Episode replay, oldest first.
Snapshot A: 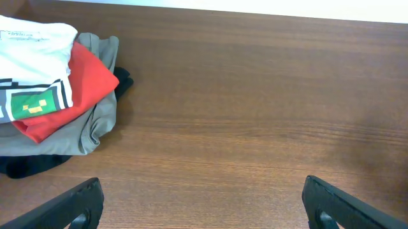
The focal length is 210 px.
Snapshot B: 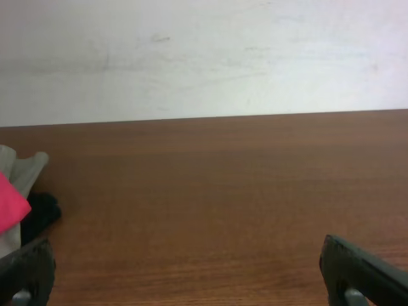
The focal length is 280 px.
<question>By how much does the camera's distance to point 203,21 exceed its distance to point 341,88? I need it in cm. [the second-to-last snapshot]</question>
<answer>11.0 centimeters</answer>
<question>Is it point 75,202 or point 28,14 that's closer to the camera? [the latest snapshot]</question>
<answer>point 75,202</answer>
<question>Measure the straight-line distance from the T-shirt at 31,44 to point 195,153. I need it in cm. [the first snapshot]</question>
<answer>36.1 centimeters</answer>
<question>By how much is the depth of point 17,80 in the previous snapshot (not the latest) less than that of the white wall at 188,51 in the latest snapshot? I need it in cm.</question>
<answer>23.2 centimeters</answer>
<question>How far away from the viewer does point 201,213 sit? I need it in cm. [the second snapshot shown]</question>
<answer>36.0 centimeters</answer>
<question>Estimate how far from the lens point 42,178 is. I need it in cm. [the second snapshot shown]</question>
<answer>43.0 centimeters</answer>
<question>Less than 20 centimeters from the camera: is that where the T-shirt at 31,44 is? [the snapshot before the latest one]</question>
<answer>nope</answer>
